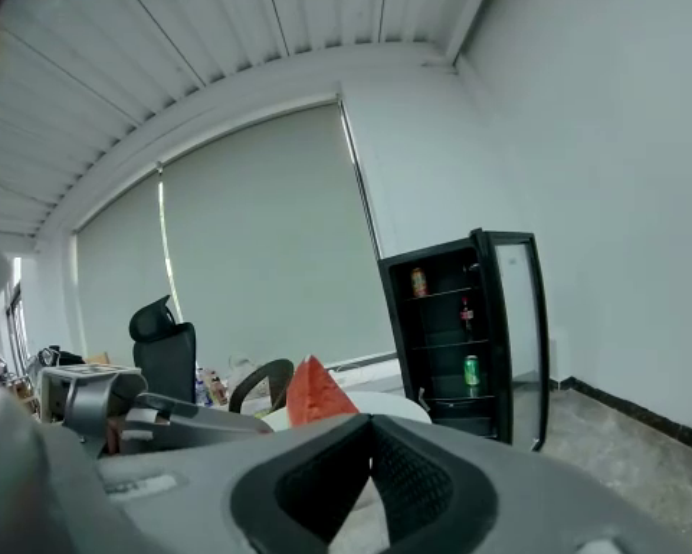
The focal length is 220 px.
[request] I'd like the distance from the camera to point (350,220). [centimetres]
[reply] Point (350,220) sits about 151.7 centimetres away.
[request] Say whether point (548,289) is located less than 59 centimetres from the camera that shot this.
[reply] no
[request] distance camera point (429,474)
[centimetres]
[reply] I'd estimate 5.2 centimetres.
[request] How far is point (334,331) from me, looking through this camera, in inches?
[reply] About 57.9 inches from the camera.
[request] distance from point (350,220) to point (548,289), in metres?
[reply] 1.436 metres
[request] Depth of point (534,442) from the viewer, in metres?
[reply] Point (534,442) sits about 0.613 metres away.
